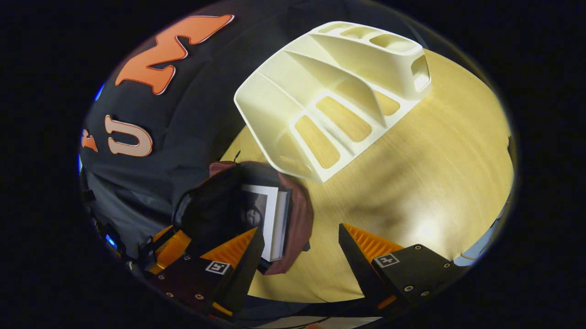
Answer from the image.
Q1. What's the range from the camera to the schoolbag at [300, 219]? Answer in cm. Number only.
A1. 25.9

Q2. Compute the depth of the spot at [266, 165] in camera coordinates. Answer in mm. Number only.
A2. 307

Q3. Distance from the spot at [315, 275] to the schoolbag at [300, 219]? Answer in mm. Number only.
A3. 152

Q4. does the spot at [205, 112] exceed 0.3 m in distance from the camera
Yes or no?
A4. Yes

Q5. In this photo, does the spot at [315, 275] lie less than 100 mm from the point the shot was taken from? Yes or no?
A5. No

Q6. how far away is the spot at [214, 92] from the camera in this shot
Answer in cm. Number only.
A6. 37.3

